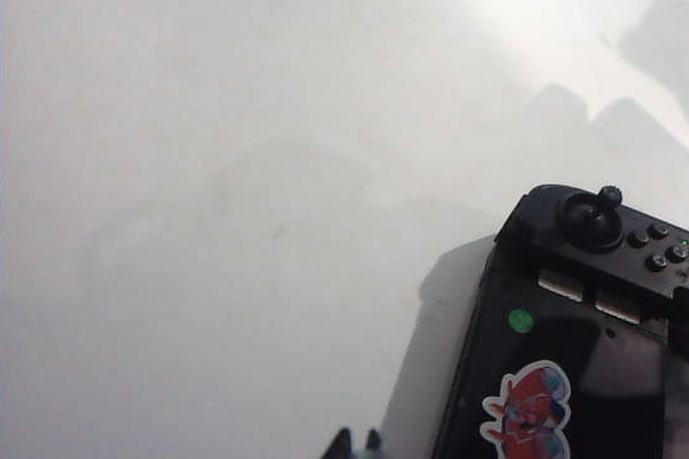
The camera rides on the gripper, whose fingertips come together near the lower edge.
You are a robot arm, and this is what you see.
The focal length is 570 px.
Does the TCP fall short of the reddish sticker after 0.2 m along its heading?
No

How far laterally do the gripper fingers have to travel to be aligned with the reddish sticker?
0.052 m right

